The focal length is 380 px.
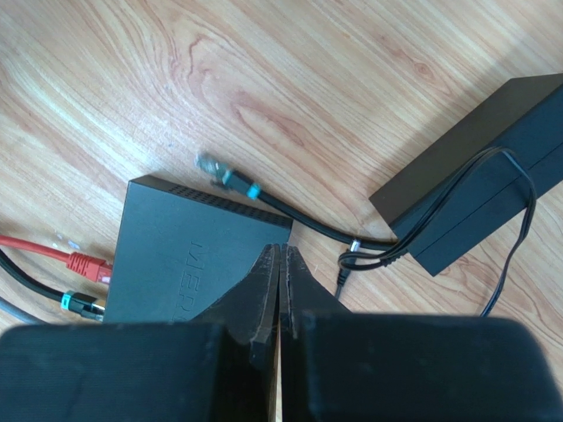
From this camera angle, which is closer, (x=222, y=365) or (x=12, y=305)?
(x=222, y=365)

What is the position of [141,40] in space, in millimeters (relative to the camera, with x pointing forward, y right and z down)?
(224, -84, -102)

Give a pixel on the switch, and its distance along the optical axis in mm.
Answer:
(186, 251), 228 mm

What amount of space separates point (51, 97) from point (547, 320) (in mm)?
352

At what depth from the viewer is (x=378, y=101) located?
0.223 meters

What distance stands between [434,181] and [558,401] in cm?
16.8

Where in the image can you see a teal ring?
(67,301)

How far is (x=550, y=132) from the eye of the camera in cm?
16.9

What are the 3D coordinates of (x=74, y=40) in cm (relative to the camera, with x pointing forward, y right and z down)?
(22.7, -12.6, -10.4)

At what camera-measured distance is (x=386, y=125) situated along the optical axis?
0.226 meters

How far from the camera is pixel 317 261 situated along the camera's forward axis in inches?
9.81

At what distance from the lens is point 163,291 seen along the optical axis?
23.5 centimetres

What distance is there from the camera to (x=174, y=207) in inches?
8.73

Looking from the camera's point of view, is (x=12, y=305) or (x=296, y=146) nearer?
(x=296, y=146)

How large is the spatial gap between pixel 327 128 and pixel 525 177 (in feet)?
0.350

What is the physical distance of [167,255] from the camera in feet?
0.752

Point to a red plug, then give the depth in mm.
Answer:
(90, 264), 243 mm

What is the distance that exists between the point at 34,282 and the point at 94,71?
0.146 meters

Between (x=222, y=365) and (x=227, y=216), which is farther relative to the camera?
(x=227, y=216)

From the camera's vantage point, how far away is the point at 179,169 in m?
0.241

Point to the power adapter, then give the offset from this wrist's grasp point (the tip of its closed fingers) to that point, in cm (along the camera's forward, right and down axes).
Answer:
(504, 166), offset (2.4, 10.4, -3.7)
